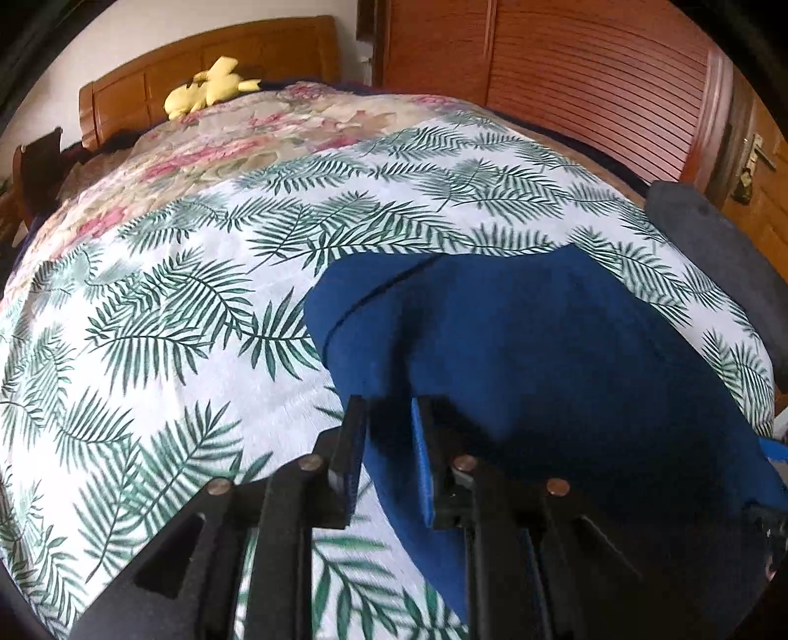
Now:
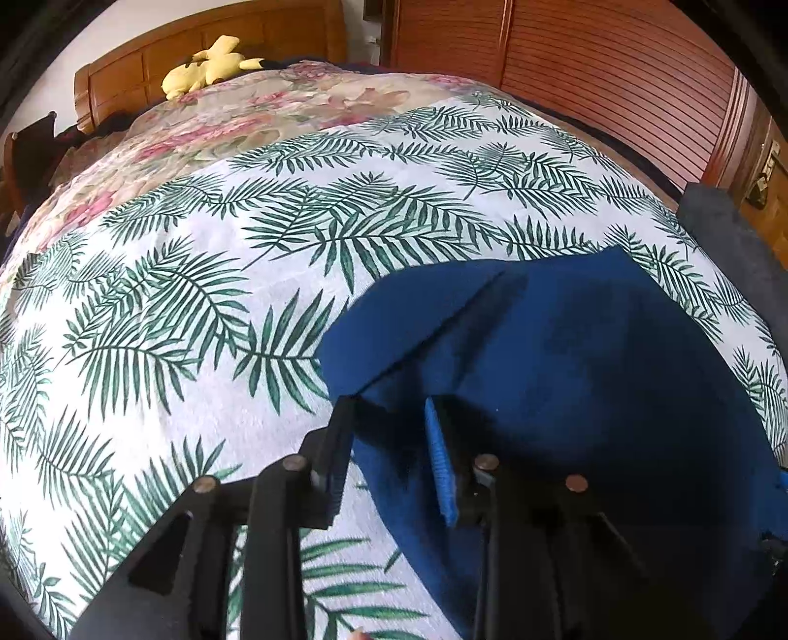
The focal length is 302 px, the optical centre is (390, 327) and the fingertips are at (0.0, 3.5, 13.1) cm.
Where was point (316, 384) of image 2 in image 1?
[304, 357]
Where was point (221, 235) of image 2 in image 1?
[228, 246]
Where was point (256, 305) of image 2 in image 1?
[258, 300]
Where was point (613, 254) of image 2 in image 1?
[567, 250]
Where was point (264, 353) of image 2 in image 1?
[264, 335]
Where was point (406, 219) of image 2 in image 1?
[384, 230]
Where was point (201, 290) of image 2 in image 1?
[212, 289]
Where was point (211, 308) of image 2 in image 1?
[221, 303]
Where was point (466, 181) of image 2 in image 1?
[441, 195]
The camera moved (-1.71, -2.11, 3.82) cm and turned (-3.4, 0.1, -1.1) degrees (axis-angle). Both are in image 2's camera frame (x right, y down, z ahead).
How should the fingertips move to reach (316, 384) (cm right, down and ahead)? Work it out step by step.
Match in image 1: (304, 357)
Lens distortion: small
Without the rotation = (304, 357) rotated by (3.4, -0.1, 1.1) degrees = (303, 337)
Parallax in y = 337 - 384 = -47 px
Pixels from centre = 337 - 327 = 10 px
Depth = (focal length * move down - pixels from centre * move ahead) / parallax = (302 * (-2.11) - 10 * 3.82) / (-47) = (-637.22 - 38.2) / (-47) = -675.42 / (-47) = 14.4 cm
Right of the camera ≈ -3.7 cm
Down from the camera ≈ 2.8 cm
Offset = (right, down, depth) - fingertips = (-3.7, 2.8, 14.4) - (0.0, 3.5, 13.1) = (-3.7, -0.7, 1.3) cm
If I closed now, would that point be between the fingertips? no
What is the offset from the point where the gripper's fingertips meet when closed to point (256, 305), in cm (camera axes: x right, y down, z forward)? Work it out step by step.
Match in image 1: (258, 300)
Lens distortion: small
Without the rotation = (258, 300) rotated by (3.4, -0.1, 1.1) degrees = (257, 279)
Parallax in y = 279 - 305 = -26 px
Pixels from centre = 279 - 327 = -48 px
Depth = (focal length * move down - pixels from centre * move ahead) / parallax = (302 * (-2.11) - (-48) * 3.82) / (-26) = (-637.22 - (-183.36)) / (-26) = -453.86 / (-26) = 17.5 cm
Right of the camera ≈ -8.4 cm
Down from the camera ≈ -1.4 cm
Offset = (right, down, depth) - fingertips = (-8.4, -1.4, 17.5) - (0.0, 3.5, 13.1) = (-8.4, -4.9, 4.4) cm
If I closed now, would that point be between the fingertips? no
